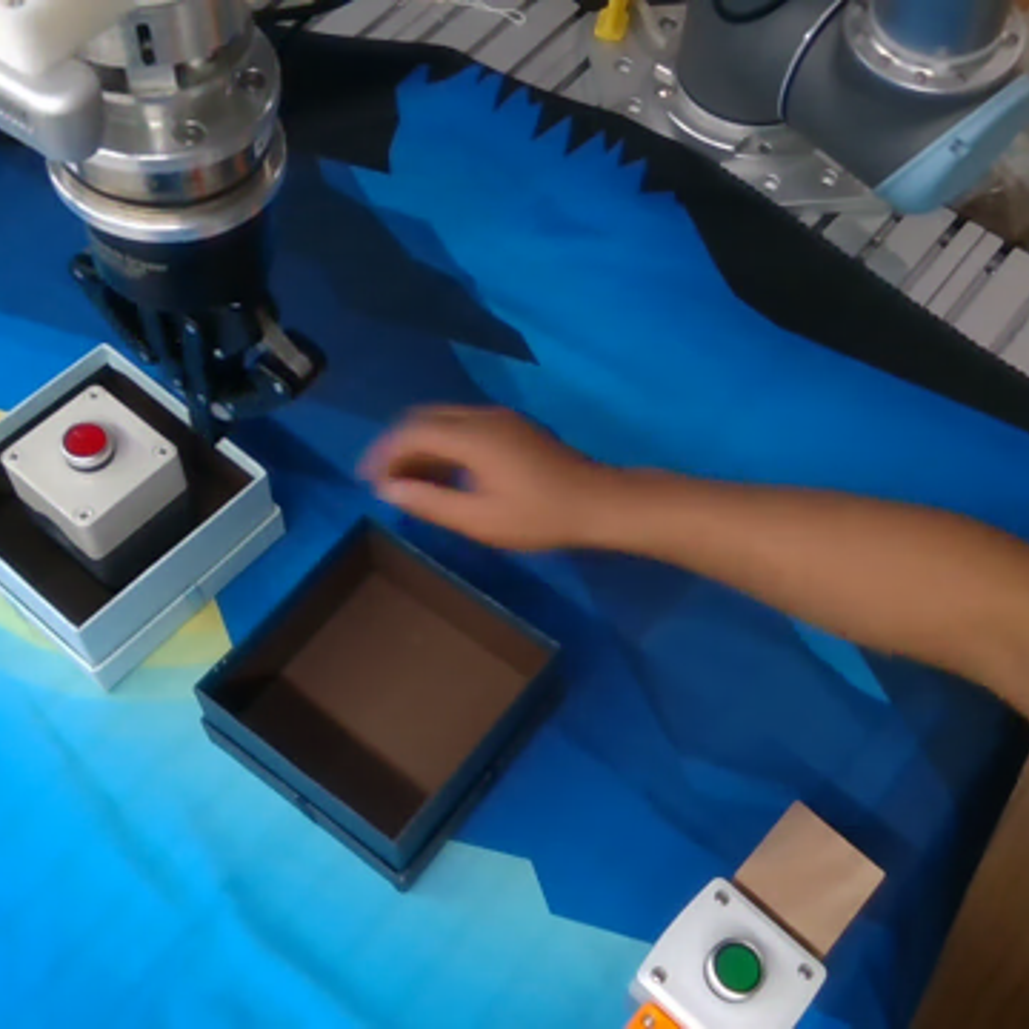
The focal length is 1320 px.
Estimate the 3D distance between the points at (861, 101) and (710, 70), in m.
0.141
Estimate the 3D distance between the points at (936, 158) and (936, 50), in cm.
7.4
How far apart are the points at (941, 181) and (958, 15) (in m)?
0.115
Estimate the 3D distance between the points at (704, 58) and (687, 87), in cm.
3.8
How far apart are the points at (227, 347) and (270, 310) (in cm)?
2.6
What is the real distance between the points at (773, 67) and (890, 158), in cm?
10.8
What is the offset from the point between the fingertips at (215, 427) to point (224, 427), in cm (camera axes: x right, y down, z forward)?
0.8, 0.1, -2.2
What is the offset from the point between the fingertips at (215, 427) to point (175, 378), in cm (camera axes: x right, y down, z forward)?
-1.0, -2.0, -4.2
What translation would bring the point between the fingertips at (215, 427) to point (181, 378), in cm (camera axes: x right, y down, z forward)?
-0.7, -1.9, -4.5
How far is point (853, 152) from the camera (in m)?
0.899
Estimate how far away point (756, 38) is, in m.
0.916
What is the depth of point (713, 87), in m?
0.973
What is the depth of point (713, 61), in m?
0.957
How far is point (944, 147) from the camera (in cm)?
84.8
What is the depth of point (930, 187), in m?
0.867
